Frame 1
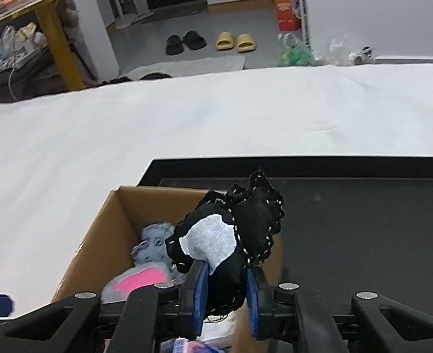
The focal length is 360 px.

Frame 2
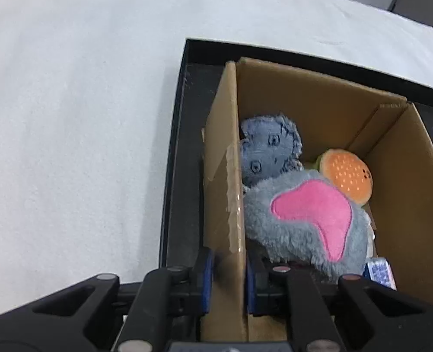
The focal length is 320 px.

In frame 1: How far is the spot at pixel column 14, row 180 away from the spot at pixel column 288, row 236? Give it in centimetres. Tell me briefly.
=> Around 51 centimetres, point to point.
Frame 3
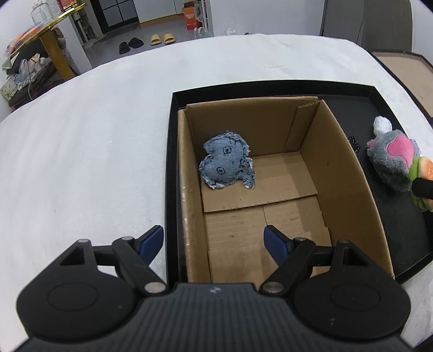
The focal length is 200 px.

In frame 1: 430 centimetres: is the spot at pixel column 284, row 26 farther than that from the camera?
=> no
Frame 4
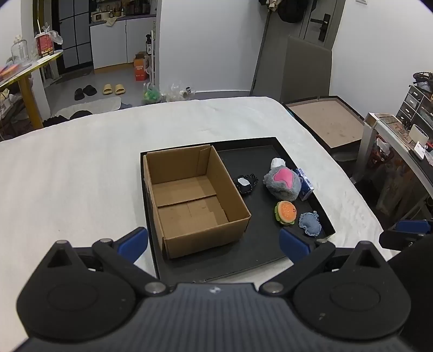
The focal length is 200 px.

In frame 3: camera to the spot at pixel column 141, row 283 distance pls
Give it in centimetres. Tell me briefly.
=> It's about 6 centimetres away.
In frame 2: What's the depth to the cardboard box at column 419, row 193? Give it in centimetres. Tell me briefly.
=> Looks like 20 centimetres.
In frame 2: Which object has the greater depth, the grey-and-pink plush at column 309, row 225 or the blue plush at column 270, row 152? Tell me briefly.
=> Probably the blue plush.
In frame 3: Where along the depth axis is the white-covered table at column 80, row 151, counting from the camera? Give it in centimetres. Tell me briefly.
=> Around 32 centimetres.
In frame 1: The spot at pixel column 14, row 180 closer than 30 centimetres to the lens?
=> no
